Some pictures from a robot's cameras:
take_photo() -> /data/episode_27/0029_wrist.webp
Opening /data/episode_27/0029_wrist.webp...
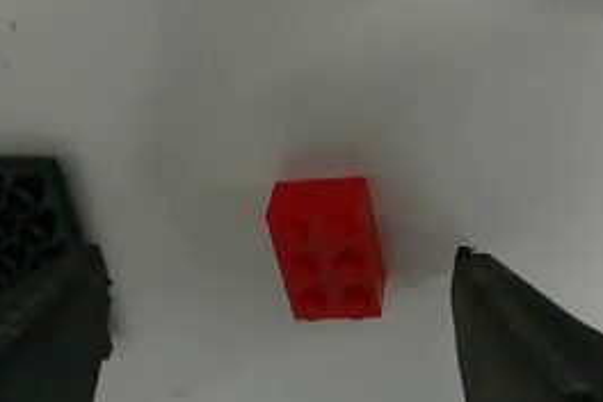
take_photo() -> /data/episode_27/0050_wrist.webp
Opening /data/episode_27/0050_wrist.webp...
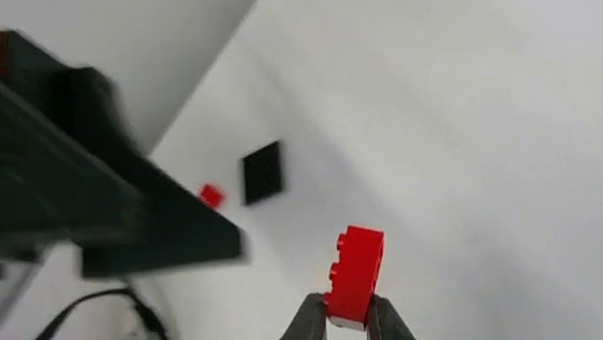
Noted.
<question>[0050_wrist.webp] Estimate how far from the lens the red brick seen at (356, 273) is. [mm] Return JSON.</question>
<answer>{"result_mm": 134}</answer>
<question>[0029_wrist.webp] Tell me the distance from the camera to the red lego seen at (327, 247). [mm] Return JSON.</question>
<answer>{"result_mm": 149}</answer>
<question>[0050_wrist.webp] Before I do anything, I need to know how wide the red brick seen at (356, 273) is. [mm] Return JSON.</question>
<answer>{"result_mm": 12}</answer>
